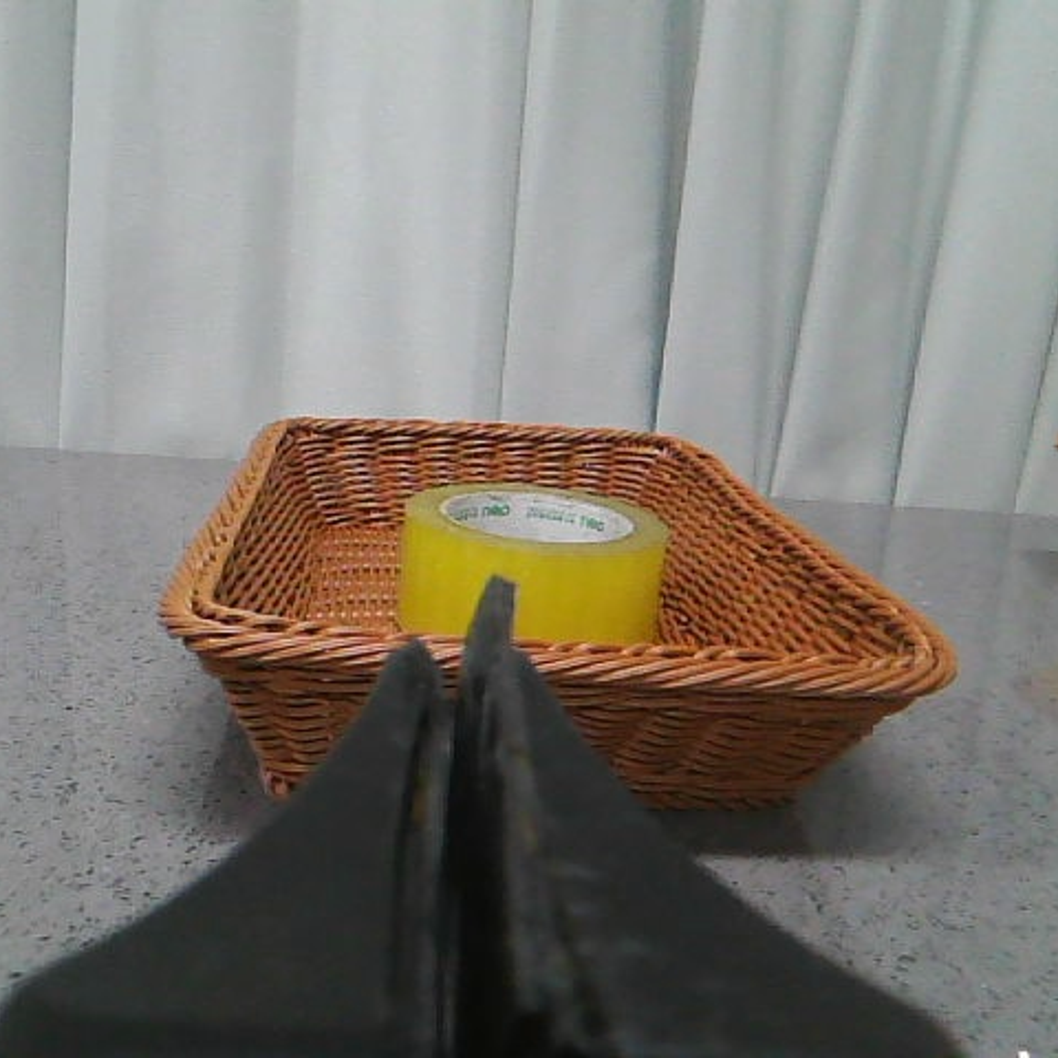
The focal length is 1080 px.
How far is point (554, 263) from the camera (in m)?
0.76
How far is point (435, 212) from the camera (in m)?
0.75
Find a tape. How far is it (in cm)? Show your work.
Location: (583, 552)
Opposite edges: (401, 553), (663, 569)
Size in pixels = sqrt((663 - 401)^2 + (569 - 553)^2) = 262 px
Real size ≈ 10.5 cm
Depth = focal length * real size / size in pixels = 1080 * 10.5 / 262 = 43.3 cm
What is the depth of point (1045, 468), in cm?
82.6
